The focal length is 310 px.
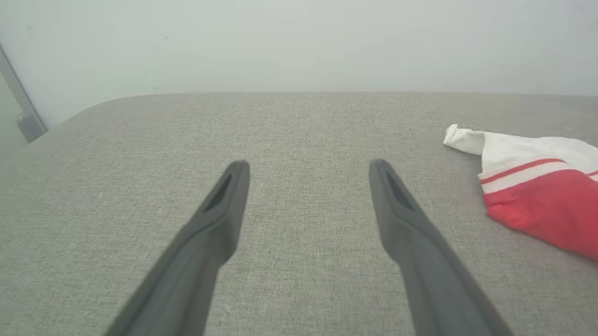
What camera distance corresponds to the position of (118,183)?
0.977 ft

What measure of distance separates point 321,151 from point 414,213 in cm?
23.3

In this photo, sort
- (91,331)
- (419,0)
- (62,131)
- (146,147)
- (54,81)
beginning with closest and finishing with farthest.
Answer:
(91,331)
(146,147)
(62,131)
(419,0)
(54,81)

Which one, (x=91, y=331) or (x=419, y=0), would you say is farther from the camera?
(x=419, y=0)

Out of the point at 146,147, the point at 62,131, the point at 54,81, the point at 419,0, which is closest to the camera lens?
the point at 146,147

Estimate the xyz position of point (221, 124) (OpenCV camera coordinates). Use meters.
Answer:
(-0.095, -0.053, 0.375)

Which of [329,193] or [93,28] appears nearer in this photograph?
[329,193]

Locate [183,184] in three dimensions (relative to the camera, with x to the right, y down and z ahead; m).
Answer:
(-0.106, 0.015, 0.286)

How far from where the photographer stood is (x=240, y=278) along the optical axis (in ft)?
0.686

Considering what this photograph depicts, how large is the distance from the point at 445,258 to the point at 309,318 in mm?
142

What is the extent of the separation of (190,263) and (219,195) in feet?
0.079

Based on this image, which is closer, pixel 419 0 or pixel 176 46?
pixel 419 0

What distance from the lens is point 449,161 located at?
0.923 ft

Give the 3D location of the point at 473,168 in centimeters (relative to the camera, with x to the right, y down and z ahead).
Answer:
(16.2, 0.1, 27.0)

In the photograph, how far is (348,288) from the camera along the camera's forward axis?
0.647 feet

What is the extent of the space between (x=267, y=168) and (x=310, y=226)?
0.272 feet

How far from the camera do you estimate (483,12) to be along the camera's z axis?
522mm

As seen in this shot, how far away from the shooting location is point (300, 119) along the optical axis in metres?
0.371

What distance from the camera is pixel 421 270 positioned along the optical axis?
0.068 m

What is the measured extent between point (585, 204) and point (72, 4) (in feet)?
2.823

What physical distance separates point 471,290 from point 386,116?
327mm

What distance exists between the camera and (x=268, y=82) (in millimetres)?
663

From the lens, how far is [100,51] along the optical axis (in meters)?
0.668
